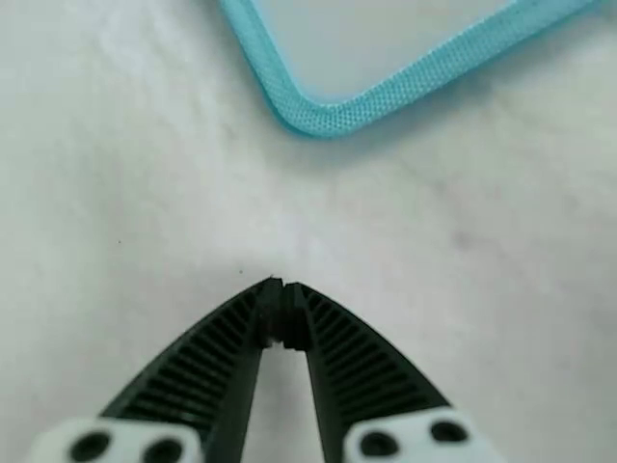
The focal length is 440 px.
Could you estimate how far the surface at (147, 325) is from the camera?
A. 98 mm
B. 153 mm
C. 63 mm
B. 153 mm
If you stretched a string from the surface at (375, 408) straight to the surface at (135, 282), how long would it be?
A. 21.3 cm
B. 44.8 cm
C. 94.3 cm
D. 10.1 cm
D. 10.1 cm
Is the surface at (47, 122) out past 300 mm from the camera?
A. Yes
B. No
B. No
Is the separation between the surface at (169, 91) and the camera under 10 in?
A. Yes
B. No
A. Yes
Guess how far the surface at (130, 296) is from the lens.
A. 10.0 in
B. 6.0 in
B. 6.0 in
